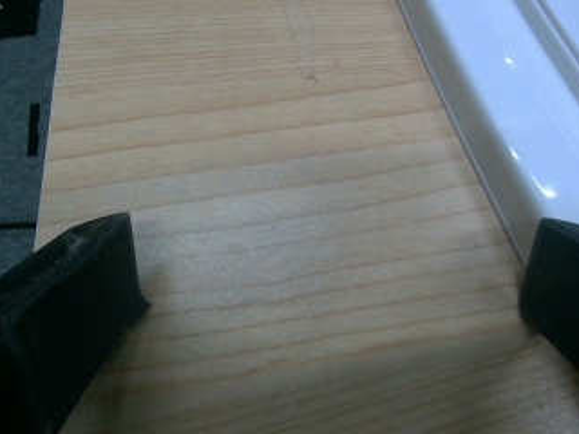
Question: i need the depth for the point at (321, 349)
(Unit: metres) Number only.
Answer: 0.095

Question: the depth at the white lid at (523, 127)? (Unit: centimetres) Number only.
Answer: 11.2

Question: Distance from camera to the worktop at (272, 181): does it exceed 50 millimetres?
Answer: yes

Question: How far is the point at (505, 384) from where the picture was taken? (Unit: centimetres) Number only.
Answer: 9.2

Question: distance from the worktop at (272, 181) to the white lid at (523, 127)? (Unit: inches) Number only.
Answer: 2.9

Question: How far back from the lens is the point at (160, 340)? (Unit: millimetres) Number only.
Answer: 96

